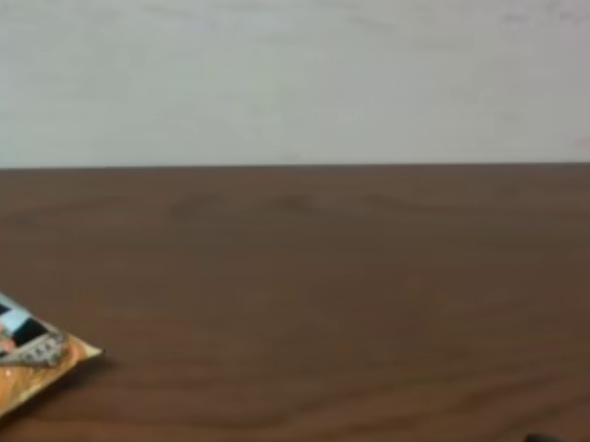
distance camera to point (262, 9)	56 centimeters
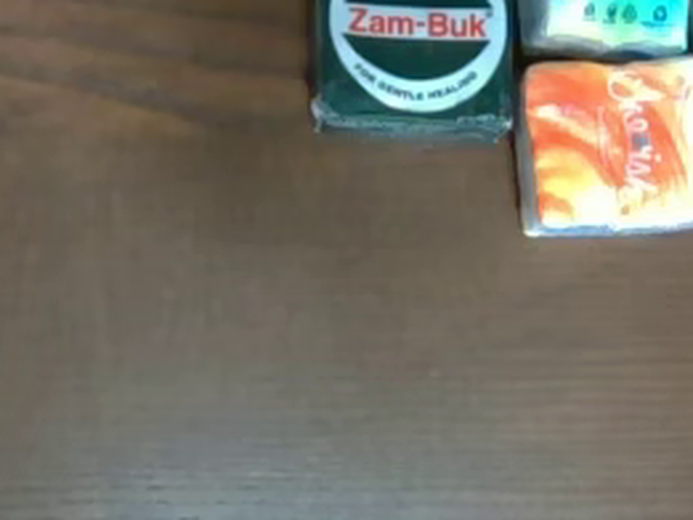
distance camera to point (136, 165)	29 centimeters
